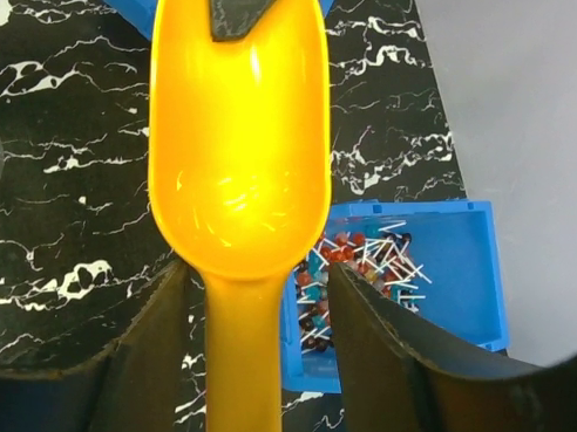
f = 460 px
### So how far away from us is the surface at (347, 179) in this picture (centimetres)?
It's about 53.1 centimetres away.

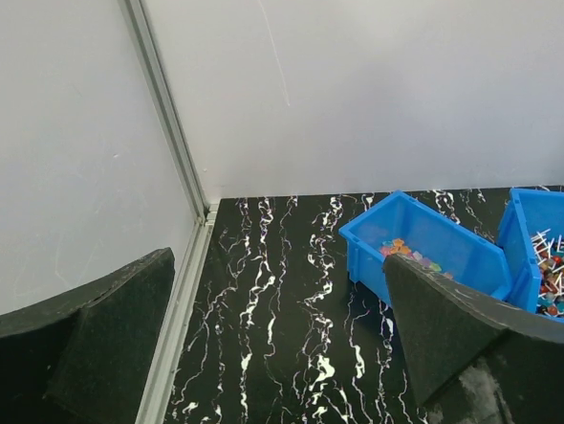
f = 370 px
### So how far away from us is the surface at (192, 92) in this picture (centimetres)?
It's about 70.8 centimetres away.

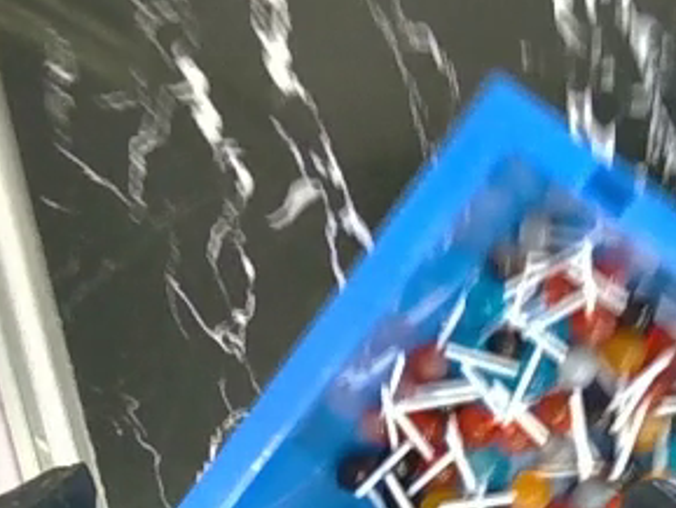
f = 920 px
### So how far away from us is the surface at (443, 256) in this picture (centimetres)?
It's about 24.5 centimetres away.

